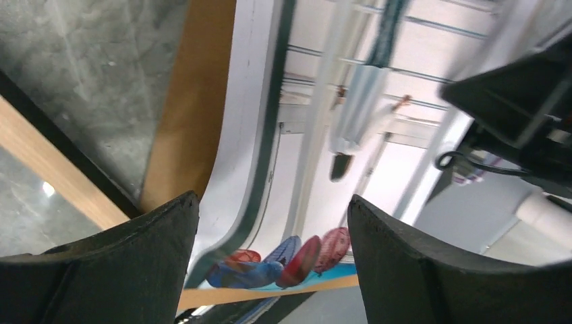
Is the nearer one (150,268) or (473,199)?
(150,268)

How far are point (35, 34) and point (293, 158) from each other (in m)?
0.167

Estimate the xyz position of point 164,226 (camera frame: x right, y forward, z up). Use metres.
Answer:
(-0.044, 0.105, -0.023)

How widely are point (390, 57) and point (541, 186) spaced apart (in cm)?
23.6

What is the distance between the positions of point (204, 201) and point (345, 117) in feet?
0.414

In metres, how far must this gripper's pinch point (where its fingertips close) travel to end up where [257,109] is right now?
0.074

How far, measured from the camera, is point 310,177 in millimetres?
254

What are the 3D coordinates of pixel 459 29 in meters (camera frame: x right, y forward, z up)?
(0.151, 0.248, 0.116)

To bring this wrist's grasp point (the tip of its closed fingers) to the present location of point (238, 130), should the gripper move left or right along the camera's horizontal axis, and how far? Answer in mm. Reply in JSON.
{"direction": "left", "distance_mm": 26}

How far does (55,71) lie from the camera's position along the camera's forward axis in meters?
0.138

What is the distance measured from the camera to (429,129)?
0.956 feet

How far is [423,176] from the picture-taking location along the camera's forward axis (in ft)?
1.060

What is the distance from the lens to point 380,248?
0.098 metres

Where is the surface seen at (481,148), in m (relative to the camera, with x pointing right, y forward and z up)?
(0.247, 0.362, 0.019)

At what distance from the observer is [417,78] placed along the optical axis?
25.4 cm

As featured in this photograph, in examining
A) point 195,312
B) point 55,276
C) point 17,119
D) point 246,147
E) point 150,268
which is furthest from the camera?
point 195,312

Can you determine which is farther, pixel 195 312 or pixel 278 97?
pixel 195 312

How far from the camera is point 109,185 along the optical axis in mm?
174

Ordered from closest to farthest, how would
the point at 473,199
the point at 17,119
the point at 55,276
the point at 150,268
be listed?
the point at 55,276, the point at 150,268, the point at 17,119, the point at 473,199

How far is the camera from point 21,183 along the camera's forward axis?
152 millimetres

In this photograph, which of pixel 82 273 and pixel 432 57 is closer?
pixel 82 273

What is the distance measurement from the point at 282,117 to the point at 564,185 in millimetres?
288

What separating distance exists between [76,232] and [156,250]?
0.382 feet

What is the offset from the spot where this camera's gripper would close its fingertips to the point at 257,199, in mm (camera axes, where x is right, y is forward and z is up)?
(-17, 88, -11)

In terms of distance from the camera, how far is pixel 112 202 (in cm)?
17.6

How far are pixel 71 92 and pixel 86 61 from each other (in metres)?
0.018

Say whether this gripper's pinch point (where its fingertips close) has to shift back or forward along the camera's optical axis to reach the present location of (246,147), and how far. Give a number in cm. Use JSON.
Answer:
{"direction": "forward", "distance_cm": 5.9}
